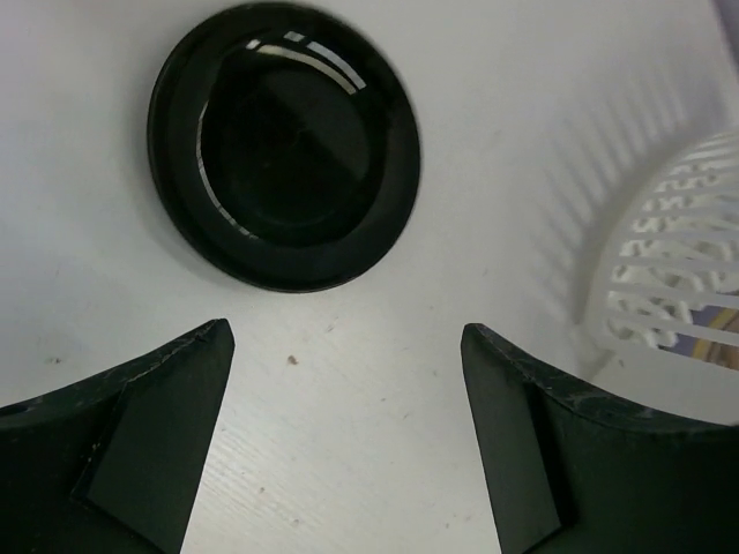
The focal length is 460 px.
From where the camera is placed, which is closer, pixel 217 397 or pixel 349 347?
pixel 217 397

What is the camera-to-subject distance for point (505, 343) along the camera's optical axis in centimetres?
12.1

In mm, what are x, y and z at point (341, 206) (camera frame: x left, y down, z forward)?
(11, -44, 263)

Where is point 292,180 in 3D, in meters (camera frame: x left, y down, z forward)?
(0.038, -0.056, 0.252)

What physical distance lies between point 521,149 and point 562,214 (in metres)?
0.066

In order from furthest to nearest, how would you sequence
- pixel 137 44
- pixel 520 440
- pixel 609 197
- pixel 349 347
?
pixel 609 197 → pixel 349 347 → pixel 137 44 → pixel 520 440

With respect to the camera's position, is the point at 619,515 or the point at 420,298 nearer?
the point at 619,515

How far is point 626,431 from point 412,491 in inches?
11.48

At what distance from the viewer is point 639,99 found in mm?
383

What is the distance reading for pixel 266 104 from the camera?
24.0 cm

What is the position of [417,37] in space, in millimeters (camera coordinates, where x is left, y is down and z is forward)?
(-36, -153, 282)

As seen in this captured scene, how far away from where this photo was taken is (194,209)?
0.222 m

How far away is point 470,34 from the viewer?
0.300m

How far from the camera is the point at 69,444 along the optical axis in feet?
0.230

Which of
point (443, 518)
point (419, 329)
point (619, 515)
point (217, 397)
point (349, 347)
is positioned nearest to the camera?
point (619, 515)

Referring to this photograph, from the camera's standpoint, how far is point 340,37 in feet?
0.800

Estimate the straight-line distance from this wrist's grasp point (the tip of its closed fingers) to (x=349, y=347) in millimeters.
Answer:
139

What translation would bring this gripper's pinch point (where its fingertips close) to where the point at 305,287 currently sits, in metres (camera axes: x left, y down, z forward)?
(0.025, -0.013, 0.101)

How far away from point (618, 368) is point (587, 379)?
26 millimetres

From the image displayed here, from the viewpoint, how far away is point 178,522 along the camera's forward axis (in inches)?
4.33

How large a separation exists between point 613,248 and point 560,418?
13.00 inches

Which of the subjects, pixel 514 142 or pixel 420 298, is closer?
pixel 420 298

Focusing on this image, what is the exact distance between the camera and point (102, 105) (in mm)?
213

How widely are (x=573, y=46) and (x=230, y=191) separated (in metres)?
0.286

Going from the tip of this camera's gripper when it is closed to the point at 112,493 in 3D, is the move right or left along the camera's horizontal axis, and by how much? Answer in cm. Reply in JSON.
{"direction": "left", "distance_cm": 4.0}

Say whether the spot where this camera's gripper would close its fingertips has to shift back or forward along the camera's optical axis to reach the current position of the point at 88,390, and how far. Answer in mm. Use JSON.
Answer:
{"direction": "back", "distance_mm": 61}

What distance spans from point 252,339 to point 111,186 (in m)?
0.107
